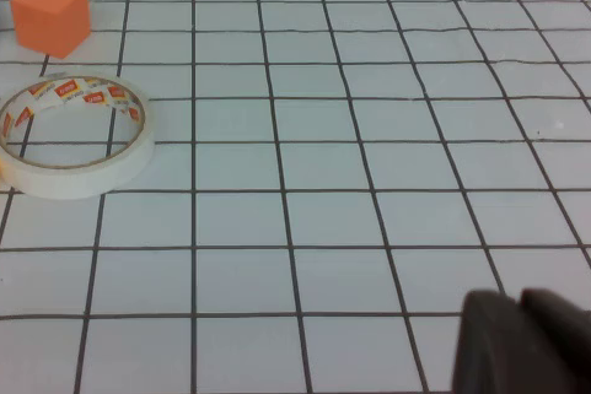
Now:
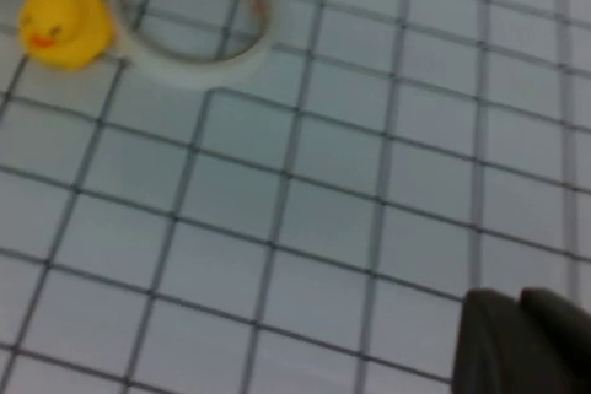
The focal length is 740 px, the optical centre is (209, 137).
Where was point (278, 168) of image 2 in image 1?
[186, 245]
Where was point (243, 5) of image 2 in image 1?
[122, 117]
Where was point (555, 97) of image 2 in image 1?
[433, 123]
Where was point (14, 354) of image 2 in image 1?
out of view
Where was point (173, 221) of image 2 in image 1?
[87, 321]
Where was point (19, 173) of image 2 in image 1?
out of view
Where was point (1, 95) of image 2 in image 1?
out of view
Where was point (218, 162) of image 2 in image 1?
[123, 255]
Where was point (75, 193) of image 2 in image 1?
out of view
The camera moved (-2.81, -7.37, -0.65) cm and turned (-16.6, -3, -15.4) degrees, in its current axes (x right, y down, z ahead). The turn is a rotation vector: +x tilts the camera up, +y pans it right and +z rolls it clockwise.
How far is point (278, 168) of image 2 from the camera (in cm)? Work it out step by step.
In image 1: (186, 245)
Lens distortion: small
Corrected for the turn = (186, 245) rotated by (16.6, 3, 15.4) degrees = (226, 27)
Disparity in y = 27 − 168 = -141 px
Pixels from centre = 27 − 137 = -110 px
Depth = (focal length × move down − pixels from centre × move ahead) / disparity = (740 × (-7.37) − (-110) × (-0.65)) / (-141) = (-5453.8 − 71.5) / (-141) = -5525.3 / (-141) = 39.2 cm
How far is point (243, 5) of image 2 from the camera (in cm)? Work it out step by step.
In image 1: (122, 117)
Lens distortion: small
Corrected for the turn = (122, 117) rotated by (16.6, 3, 15.4) degrees = (196, -121)
Disparity in y = -121 − 5 = -126 px
Pixels from centre = -121 − 137 = -258 px
Depth = (focal length × move down − pixels from centre × move ahead) / disparity = (740 × (-7.37) − (-258) × (-0.65)) / (-126) = (-5453.8 − 167.7) / (-126) = -5621.5 / (-126) = 44.6 cm
